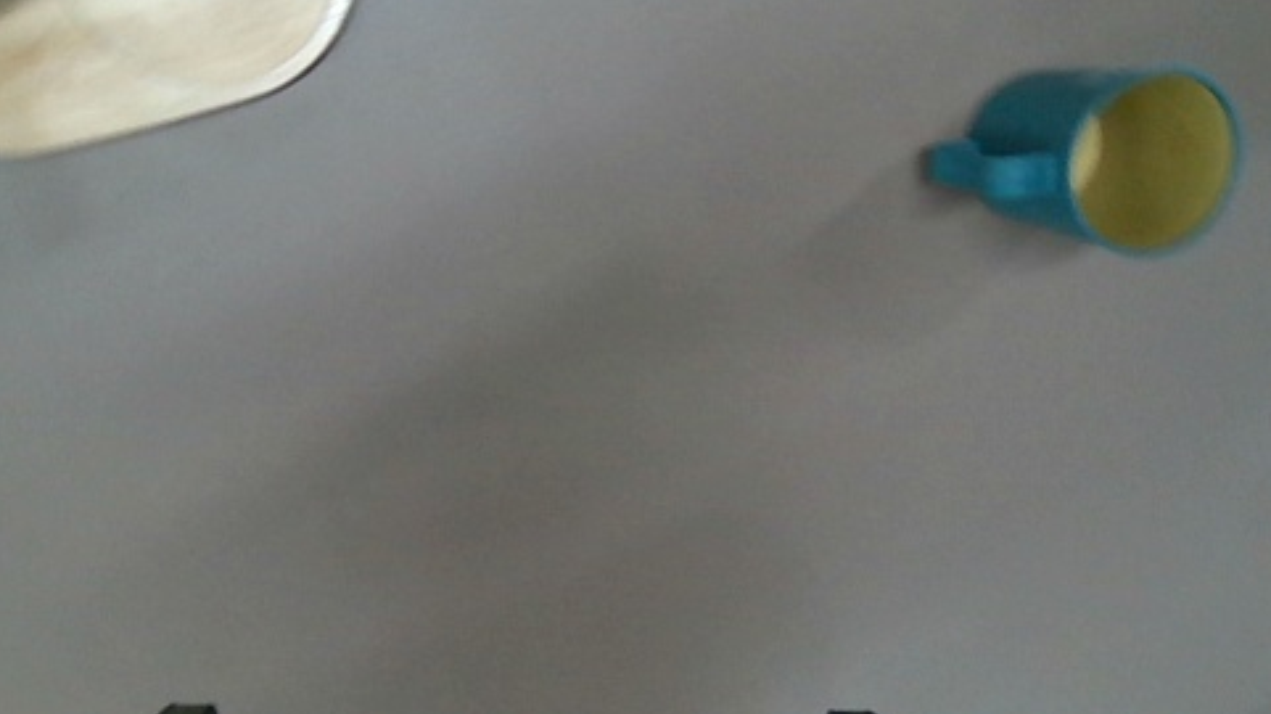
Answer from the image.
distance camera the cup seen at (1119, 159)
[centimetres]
48 centimetres
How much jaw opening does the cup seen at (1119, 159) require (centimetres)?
7 centimetres
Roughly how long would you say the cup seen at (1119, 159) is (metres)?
0.11 metres
